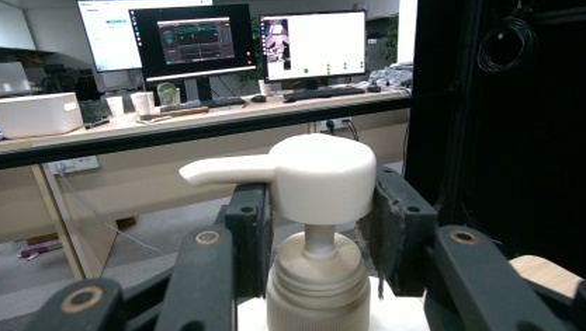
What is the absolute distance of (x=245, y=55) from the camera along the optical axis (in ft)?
5.546

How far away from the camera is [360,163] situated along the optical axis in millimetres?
85

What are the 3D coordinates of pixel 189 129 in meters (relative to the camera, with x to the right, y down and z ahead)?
(-0.305, -0.105, 0.888)

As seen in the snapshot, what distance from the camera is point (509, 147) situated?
113.8 centimetres

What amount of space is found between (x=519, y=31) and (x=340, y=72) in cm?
92.2

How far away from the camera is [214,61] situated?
5.406ft

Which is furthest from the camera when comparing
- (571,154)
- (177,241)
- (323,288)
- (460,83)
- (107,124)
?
(177,241)

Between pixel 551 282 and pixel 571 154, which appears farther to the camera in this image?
pixel 571 154

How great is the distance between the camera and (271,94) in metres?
1.767

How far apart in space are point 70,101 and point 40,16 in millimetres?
5077

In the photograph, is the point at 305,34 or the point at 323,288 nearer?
the point at 323,288

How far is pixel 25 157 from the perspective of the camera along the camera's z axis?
2.508 feet

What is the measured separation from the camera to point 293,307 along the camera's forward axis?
3.63 inches

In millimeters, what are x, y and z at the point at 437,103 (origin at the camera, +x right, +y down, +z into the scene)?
(560, -242, 1176)

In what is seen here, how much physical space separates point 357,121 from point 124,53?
3.247 m

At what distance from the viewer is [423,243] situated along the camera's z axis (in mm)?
75

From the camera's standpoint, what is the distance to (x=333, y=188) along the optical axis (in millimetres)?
82

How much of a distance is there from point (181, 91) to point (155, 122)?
0.611 metres

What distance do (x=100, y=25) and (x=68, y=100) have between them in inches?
111.38

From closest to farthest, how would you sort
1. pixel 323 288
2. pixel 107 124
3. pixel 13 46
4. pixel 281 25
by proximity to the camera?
1. pixel 323 288
2. pixel 107 124
3. pixel 281 25
4. pixel 13 46

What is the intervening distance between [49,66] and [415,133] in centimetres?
606.6

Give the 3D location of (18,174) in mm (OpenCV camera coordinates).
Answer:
(-1100, 36, 1202)

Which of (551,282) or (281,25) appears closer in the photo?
(551,282)
